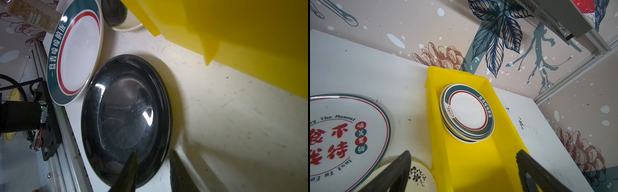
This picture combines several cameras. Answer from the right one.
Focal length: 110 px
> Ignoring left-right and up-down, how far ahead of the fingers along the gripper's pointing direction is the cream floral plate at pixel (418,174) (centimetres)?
7.4 cm or so.
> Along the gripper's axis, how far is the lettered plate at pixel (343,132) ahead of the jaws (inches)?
About 4.2 in along the axis.
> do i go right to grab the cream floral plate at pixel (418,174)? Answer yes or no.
no
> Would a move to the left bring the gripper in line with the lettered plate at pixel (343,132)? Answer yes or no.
yes
